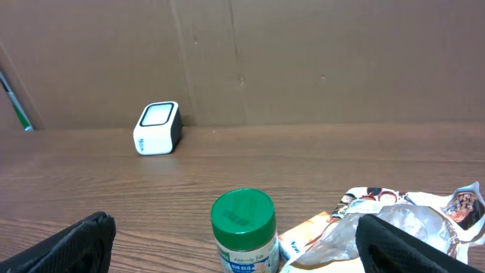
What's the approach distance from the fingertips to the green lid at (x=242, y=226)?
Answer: 4.0 inches
